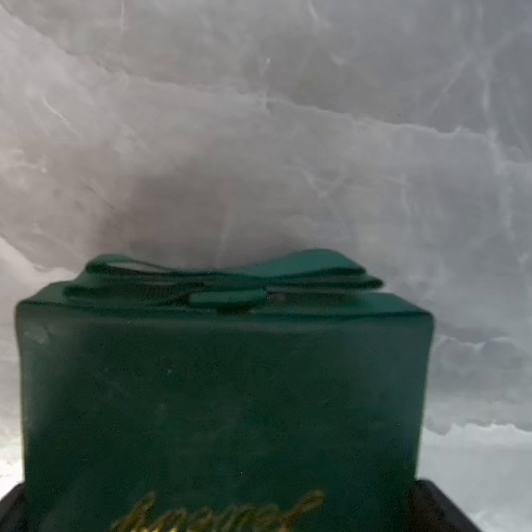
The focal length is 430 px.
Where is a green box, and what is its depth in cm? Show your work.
Position in the image: (219, 392)
Edge pixels: (23, 451), (418, 451)
Apparent size = 418 - 23 = 395 px
Physical size ≈ 8.0 cm
Depth = focal length · physical size / apparent size = 430 · 8.0 / 395 = 8.7 cm
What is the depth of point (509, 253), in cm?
12.4
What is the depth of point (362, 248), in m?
0.12
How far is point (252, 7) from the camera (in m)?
0.11
